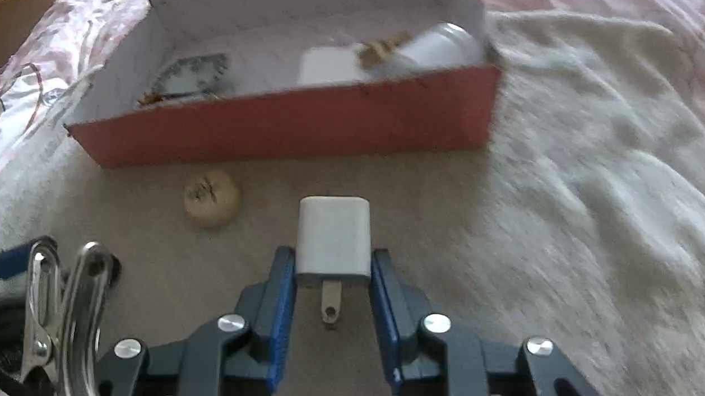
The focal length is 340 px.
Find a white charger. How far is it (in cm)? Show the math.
Location: (334, 235)
Endpoints: (333, 196), (333, 325)
Size in pixels = 325 - 196 = 129 px
True size ~ 4.5 cm
Distance = focal length * true size / size in pixels = 340 * 4.5 / 129 = 11.9 cm
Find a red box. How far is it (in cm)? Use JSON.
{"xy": [298, 129], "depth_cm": 16.8}
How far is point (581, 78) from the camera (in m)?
0.178
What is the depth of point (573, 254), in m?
0.121
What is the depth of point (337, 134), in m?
0.170
